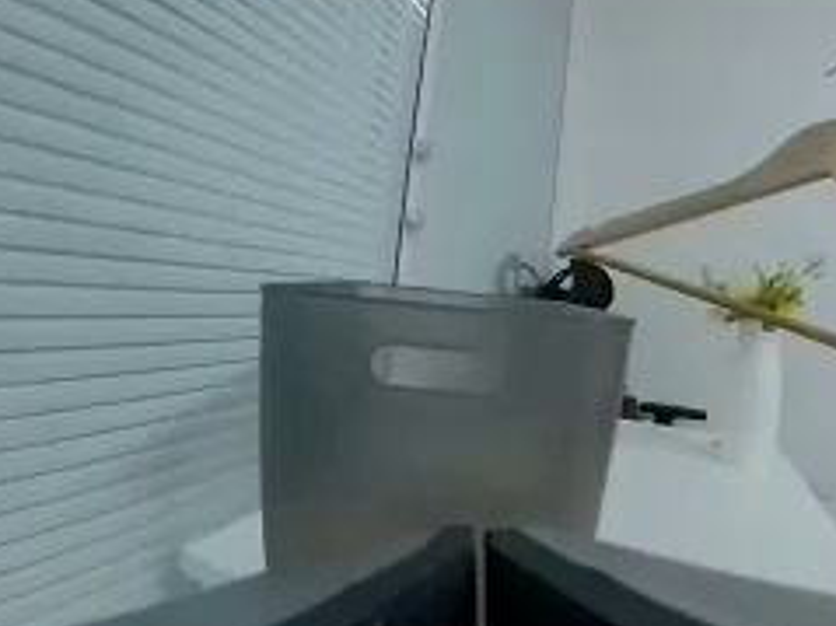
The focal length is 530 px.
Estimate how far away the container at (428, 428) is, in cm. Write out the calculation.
Real size ≈ 23.3 cm
Edges: (260, 424), (617, 424)
Size in the image = 617 - 260 = 357 px
Distance from the camera = focal length · real size / size in the image = 530 · 23.3 / 357 = 34.6 cm
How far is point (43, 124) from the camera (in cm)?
28.9
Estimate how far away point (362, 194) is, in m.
0.68
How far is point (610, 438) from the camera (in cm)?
34.1
